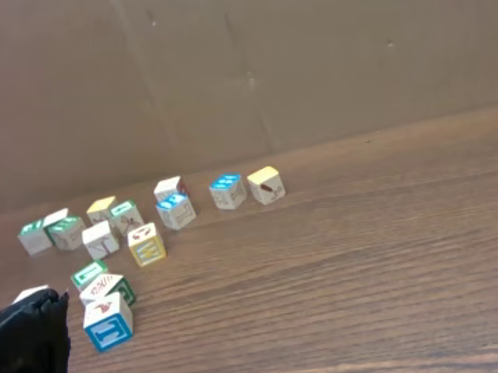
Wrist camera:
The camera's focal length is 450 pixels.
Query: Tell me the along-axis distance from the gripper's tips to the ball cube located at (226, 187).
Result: I'd say 0.389 m.
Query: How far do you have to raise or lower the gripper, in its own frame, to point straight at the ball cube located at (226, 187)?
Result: Move the gripper 0.187 m down.
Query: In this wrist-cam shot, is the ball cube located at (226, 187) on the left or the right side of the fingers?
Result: Left.
